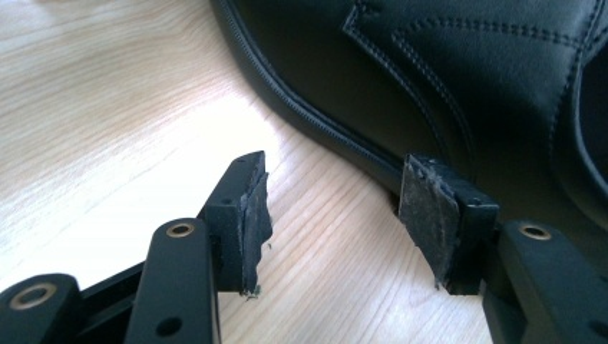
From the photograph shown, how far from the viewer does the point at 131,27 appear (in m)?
0.153

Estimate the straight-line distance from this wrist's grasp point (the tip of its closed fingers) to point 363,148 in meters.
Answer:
0.040

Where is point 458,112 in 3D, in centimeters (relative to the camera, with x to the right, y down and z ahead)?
(5.3, -2.0, 10.6)

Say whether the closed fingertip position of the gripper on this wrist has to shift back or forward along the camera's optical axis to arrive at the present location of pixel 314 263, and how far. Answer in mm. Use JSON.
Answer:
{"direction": "forward", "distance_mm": 30}

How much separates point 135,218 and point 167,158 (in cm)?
2.9

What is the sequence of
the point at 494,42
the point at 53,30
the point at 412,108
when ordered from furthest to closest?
the point at 53,30
the point at 412,108
the point at 494,42

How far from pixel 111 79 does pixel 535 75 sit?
165mm

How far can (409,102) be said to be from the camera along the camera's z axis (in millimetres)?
116

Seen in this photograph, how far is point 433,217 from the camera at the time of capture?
8.7 centimetres

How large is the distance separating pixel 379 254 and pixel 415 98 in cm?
7.8

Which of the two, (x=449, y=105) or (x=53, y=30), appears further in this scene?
(x=53, y=30)

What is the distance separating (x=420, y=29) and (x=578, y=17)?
43 mm

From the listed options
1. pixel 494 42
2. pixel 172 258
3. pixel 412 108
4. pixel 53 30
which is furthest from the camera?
pixel 53 30

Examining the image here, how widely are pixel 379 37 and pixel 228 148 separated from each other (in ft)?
0.266

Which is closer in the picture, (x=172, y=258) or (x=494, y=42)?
(x=172, y=258)

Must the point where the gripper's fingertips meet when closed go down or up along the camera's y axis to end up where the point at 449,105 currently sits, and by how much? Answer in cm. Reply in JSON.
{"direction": "up", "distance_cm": 2.5}

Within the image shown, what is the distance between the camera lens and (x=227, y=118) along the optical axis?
15.2 cm

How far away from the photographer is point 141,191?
0.130 metres

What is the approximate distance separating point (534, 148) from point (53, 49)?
0.194 meters

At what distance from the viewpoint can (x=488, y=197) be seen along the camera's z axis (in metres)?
0.076

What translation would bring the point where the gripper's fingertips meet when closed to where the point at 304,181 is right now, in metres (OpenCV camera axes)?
(-0.010, 0.003, 0.042)

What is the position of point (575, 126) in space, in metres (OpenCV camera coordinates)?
(0.077, -0.013, 0.087)

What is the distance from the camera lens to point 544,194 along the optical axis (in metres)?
0.100

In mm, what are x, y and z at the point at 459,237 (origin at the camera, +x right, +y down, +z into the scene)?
(38, 16, 75)

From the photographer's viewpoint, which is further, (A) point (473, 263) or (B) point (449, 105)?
(B) point (449, 105)

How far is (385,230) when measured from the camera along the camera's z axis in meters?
0.158

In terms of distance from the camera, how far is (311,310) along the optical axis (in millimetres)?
135
